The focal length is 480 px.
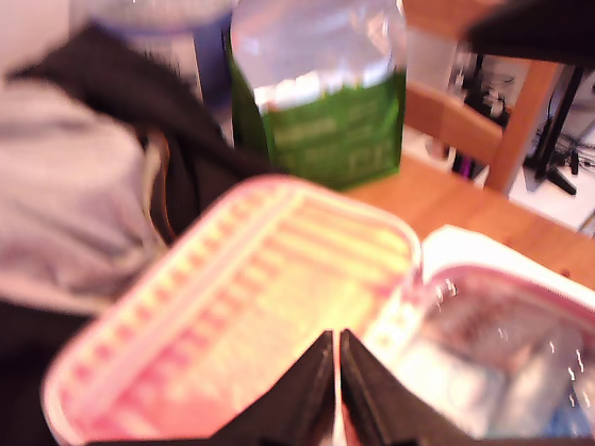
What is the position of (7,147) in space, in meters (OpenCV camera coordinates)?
(-0.217, -0.056, 0.377)

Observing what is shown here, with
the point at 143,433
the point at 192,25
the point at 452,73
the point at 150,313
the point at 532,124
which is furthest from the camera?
the point at 452,73

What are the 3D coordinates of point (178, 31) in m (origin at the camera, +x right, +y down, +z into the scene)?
(-0.114, -0.183, 0.477)

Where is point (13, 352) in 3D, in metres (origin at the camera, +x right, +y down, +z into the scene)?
(-0.197, 0.090, 0.342)

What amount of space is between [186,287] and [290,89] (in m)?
0.207

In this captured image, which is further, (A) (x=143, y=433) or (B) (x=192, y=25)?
(B) (x=192, y=25)

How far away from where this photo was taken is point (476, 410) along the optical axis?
255mm

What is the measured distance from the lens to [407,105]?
0.696 metres

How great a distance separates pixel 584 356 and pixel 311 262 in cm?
19.4

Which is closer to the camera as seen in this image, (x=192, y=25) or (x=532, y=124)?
(x=192, y=25)

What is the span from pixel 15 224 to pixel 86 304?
0.081 m

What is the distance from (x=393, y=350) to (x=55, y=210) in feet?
0.839

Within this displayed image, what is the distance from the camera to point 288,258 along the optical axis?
381mm

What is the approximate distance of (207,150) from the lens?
0.436 metres

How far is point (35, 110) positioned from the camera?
1.347 feet

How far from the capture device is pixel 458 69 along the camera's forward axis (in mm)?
1221

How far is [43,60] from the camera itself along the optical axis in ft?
1.485

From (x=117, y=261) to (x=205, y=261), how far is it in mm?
71

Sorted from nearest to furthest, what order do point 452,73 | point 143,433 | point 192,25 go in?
1. point 143,433
2. point 192,25
3. point 452,73

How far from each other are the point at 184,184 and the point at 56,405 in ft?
0.641

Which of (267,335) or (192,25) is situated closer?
(267,335)

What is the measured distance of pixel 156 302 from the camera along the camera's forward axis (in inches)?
14.30

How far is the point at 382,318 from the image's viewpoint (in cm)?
31.2
